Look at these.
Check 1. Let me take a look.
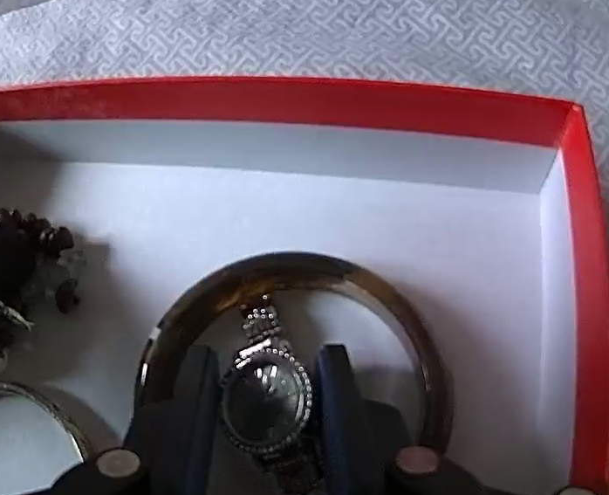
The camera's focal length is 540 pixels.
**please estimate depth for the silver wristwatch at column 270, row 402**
11.7 cm.

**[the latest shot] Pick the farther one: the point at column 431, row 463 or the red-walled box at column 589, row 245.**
The red-walled box at column 589, row 245.

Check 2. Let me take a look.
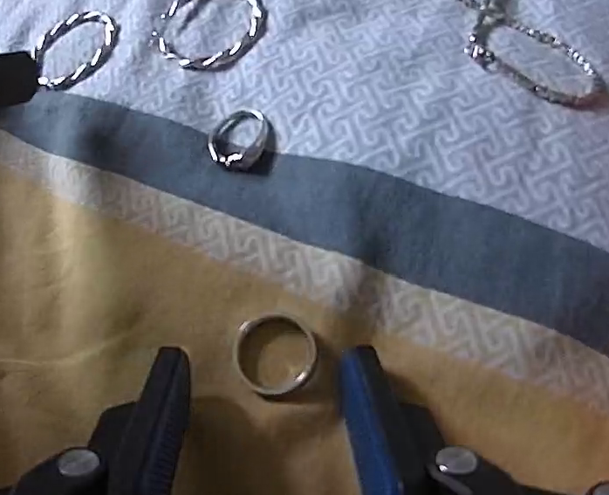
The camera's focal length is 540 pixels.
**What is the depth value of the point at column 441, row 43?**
15.7 cm.

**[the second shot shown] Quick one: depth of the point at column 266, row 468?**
11.2 cm.

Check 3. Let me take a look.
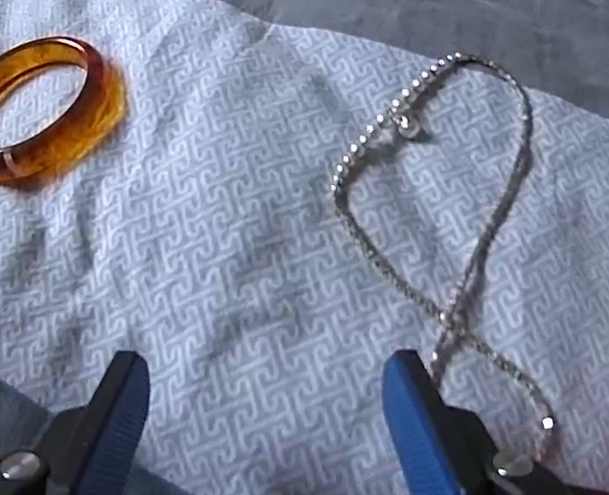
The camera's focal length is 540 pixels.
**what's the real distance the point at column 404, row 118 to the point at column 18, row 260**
14.8 cm.

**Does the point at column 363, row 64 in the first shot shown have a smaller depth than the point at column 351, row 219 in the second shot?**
No.

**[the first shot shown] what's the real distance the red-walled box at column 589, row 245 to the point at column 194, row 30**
15.2 cm.

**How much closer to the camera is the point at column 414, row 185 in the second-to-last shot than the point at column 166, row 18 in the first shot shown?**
5.3 cm.

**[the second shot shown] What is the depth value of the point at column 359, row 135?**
14.6 cm.

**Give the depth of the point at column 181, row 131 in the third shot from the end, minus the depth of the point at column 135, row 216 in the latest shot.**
-2.7 cm.

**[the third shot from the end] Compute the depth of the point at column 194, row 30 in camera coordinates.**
18.3 cm.

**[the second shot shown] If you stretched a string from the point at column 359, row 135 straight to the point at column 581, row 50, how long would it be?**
8.2 cm.

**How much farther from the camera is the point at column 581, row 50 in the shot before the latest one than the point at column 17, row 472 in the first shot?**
2.7 cm.

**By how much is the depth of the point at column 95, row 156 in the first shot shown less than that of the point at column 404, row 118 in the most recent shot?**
3.2 cm.

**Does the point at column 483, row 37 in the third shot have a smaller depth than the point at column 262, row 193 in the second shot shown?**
No.

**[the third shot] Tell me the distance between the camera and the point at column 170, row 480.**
13.9 cm.

